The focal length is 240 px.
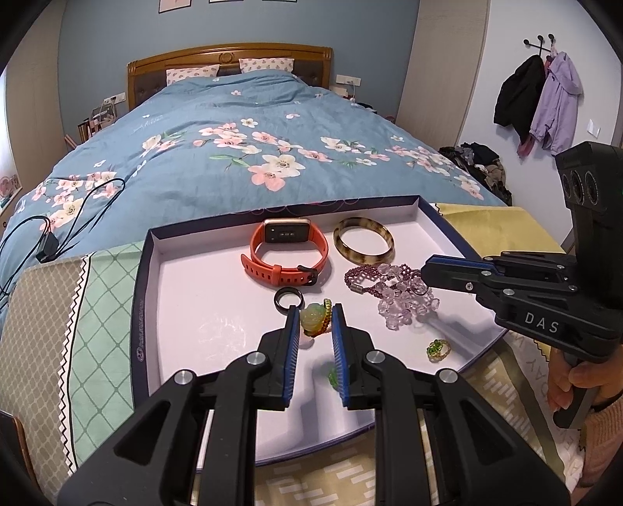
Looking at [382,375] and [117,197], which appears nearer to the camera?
[382,375]

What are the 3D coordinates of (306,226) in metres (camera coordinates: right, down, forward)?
(-0.007, -0.021, 0.212)

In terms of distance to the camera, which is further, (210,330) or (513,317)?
(210,330)

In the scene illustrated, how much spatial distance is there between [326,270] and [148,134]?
0.81 metres

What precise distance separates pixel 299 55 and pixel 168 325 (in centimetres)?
217.7

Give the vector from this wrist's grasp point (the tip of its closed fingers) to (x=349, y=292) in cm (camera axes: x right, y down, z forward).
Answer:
(2.9, -0.1, 6.2)

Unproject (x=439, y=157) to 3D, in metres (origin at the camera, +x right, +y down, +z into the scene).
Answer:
(0.494, -0.366, 0.800)

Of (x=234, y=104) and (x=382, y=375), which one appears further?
(x=234, y=104)

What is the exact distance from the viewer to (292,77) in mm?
1447

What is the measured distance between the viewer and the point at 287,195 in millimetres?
408

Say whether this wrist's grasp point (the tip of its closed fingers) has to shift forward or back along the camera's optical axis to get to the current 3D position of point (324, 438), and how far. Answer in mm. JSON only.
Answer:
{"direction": "back", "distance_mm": 21}

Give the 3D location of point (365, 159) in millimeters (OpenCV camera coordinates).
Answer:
(147, -261, 639)

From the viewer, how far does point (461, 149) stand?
53.28 inches

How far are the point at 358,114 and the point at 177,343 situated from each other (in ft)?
4.13

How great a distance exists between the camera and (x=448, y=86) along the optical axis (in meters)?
1.45

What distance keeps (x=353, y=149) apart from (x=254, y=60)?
1.46m

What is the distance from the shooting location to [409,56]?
1.73 metres

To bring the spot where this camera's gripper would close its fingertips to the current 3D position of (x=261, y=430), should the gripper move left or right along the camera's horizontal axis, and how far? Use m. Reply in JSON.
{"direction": "left", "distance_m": 0.031}

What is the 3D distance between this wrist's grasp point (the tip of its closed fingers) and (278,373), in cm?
5.7

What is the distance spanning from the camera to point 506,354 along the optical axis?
0.15 meters

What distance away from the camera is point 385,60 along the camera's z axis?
174.8 cm

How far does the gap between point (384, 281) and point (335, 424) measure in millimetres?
118

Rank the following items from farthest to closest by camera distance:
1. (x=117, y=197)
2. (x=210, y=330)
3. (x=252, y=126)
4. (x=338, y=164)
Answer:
(x=252, y=126), (x=338, y=164), (x=117, y=197), (x=210, y=330)

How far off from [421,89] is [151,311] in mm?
2573

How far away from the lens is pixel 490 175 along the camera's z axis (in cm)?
121.6

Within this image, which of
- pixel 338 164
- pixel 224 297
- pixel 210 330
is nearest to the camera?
pixel 210 330

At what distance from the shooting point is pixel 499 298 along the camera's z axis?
9.6 cm
